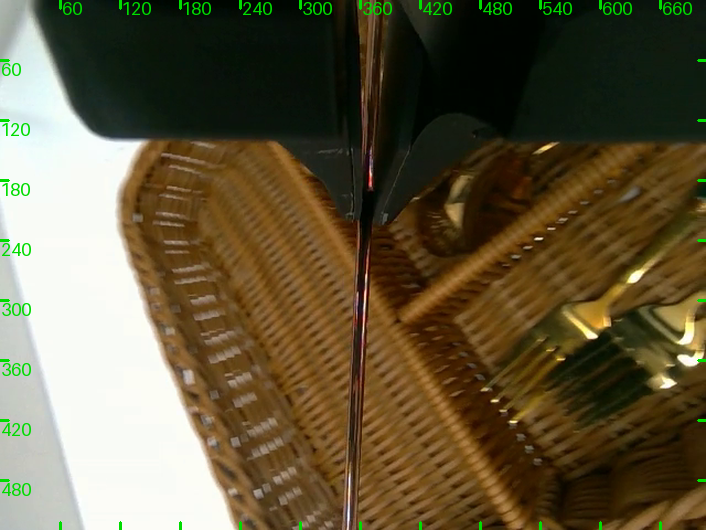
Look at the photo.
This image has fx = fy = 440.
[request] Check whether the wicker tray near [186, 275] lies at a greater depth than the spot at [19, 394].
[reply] No
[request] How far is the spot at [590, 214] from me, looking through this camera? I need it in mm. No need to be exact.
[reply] Approx. 183 mm
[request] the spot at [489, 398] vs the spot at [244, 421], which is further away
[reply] The spot at [244, 421]
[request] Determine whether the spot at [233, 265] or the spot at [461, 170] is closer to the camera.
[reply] The spot at [461, 170]
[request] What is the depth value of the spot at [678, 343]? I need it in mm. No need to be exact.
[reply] Approx. 162 mm
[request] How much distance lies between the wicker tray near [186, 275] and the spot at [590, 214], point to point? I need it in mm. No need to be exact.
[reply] Approx. 230 mm
